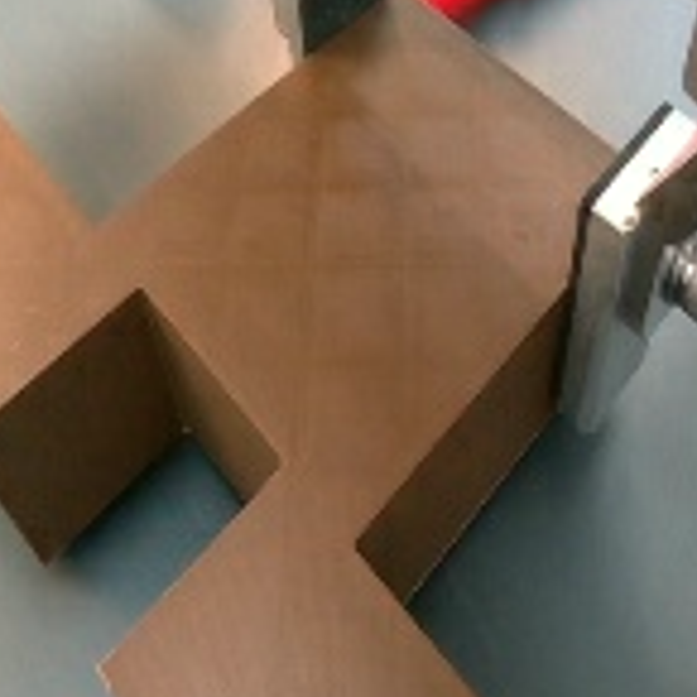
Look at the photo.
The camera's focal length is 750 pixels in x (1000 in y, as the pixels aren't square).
> Tell me the distance from the viewpoint to the surface at 338,74.
15.2 centimeters.
> Is it the case that the surface at 641,535 is closer to the camera than the surface at 2,98?
Yep.
> Work out how far the surface at 122,161 is from the camera's viewpoint.
18.5 centimeters.
> From the viewpoint of this shot, is the surface at 439,247 under 5.3 centimeters away?
Nope.
